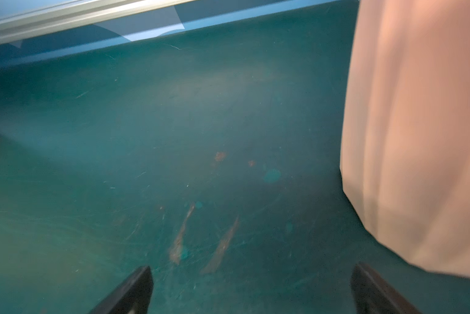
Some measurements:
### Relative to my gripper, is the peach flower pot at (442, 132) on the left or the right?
right

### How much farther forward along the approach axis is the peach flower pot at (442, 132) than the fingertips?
about 1.2 centimeters

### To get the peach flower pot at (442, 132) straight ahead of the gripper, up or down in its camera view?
up

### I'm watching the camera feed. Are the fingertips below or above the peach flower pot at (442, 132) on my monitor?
below

